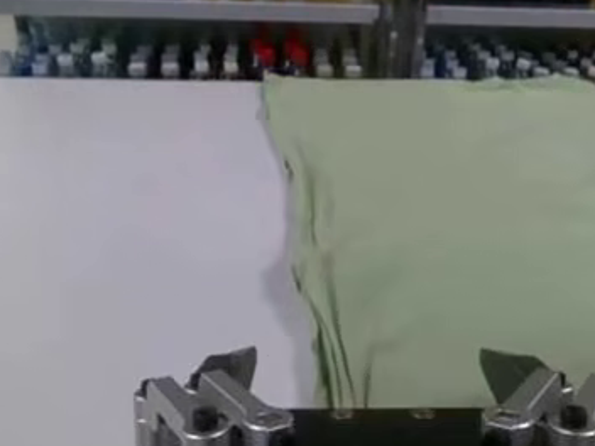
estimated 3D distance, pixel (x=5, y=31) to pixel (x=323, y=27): 85 centimetres
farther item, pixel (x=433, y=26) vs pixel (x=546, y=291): Pixel (x=433, y=26)
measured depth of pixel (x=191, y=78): 131 centimetres
